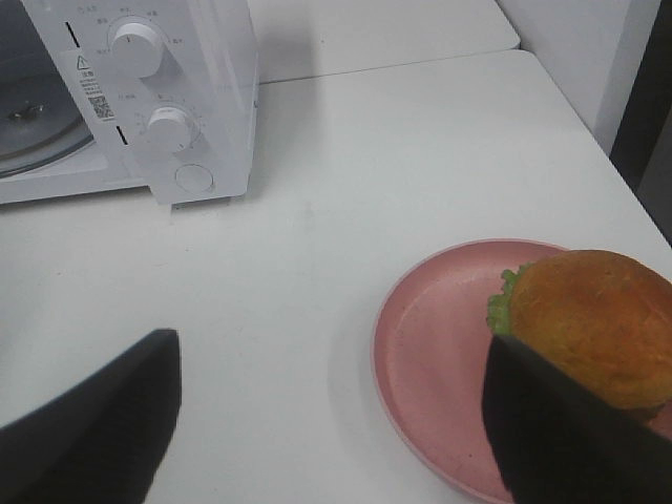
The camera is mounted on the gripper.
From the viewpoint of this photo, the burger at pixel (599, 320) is 27.2cm away.
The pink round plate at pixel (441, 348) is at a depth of 38.8cm.
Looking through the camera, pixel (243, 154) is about 50.6cm away.
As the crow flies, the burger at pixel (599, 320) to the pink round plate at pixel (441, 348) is 13.5cm.
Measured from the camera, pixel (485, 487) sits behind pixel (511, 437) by 21.5cm.
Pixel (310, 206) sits 51.9cm from the camera.
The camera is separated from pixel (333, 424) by 36.6cm.
